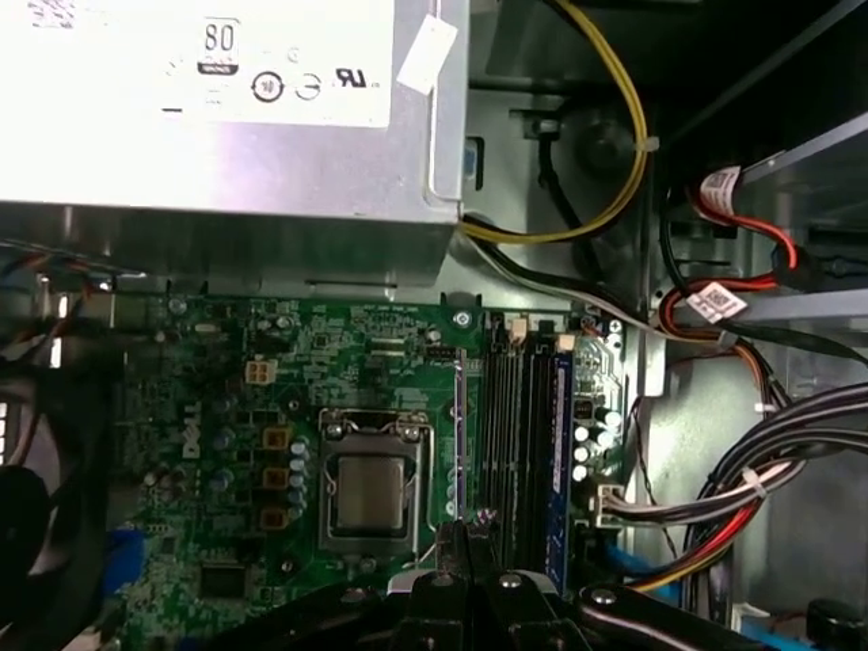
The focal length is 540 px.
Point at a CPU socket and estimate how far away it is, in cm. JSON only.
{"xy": [372, 450], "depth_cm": 24.7}
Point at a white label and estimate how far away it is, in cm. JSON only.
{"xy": [429, 50], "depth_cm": 11.1}
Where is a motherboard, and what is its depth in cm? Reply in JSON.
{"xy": [300, 440], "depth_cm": 24.6}
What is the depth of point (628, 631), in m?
0.090
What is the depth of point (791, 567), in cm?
27.6
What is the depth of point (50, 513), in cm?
16.9
